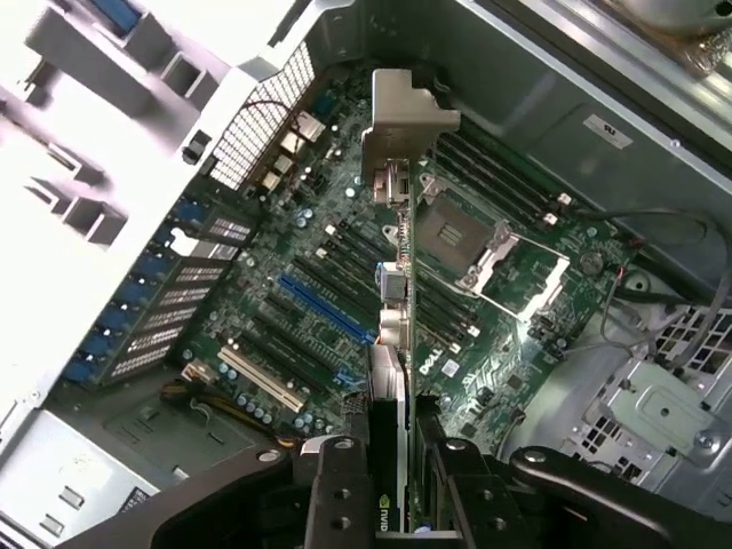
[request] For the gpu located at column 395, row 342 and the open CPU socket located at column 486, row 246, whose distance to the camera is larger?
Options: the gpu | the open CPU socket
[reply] the open CPU socket
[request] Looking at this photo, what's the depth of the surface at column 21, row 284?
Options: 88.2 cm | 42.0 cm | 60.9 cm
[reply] 42.0 cm
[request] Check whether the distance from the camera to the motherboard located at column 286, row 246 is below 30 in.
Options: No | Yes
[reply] Yes
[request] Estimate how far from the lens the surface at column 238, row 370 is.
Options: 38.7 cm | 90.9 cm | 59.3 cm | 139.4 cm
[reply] 38.7 cm
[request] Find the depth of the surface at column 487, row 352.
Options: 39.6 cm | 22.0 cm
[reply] 39.6 cm
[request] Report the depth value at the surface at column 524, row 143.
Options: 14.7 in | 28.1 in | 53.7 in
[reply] 14.7 in
